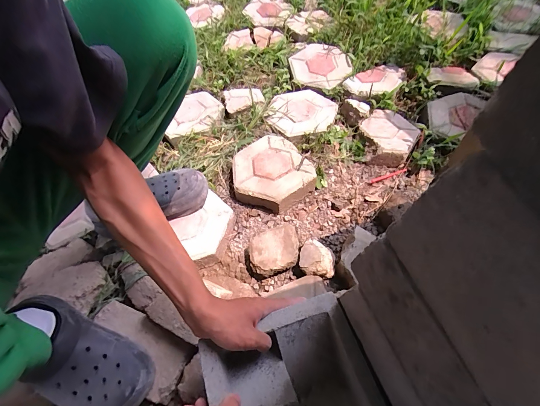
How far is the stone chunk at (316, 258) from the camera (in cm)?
54.0
